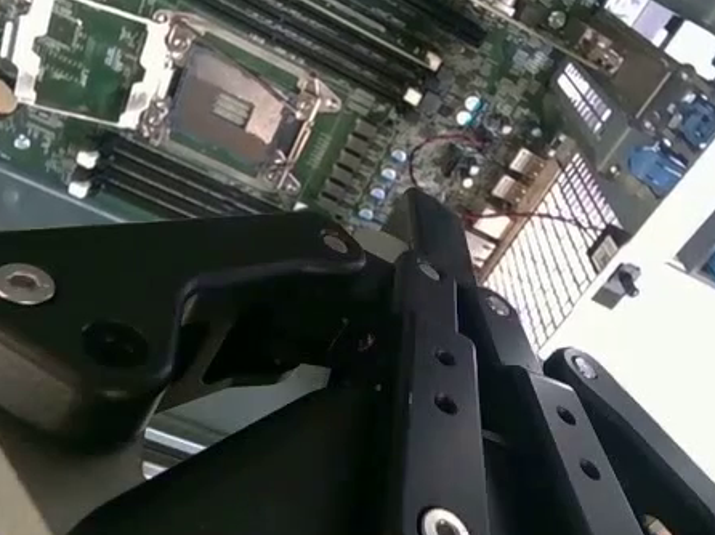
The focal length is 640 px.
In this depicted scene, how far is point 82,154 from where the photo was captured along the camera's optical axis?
13.78 inches

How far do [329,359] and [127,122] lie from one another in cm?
27.7

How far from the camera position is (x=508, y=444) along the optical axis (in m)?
0.091

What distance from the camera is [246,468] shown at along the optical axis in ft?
0.232

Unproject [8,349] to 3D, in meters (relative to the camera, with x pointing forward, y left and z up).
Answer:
(0.067, 0.035, -0.008)

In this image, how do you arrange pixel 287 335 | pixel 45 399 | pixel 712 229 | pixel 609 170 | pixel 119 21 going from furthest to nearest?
1. pixel 712 229
2. pixel 119 21
3. pixel 609 170
4. pixel 287 335
5. pixel 45 399

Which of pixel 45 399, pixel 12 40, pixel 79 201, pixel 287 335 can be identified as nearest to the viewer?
pixel 45 399

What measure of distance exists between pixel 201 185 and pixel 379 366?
29.6 cm

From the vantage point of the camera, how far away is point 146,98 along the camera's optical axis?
339 millimetres

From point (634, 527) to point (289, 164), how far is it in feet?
1.001

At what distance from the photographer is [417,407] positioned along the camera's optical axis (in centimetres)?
7.8

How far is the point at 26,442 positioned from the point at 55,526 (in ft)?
0.035

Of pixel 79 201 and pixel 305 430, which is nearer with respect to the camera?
pixel 305 430

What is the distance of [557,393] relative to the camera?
0.096 meters

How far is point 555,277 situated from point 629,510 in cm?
18.8

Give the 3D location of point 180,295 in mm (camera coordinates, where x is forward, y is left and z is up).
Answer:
(83, 23, -4)

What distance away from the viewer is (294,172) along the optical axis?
1.193 ft

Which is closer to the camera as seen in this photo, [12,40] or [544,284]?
[544,284]

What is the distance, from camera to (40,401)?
6.8cm

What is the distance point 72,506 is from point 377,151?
0.302 m

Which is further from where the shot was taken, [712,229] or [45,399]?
[712,229]

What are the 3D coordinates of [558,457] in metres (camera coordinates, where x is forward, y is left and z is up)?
(0.081, -0.026, -0.025)

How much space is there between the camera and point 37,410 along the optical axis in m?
0.068
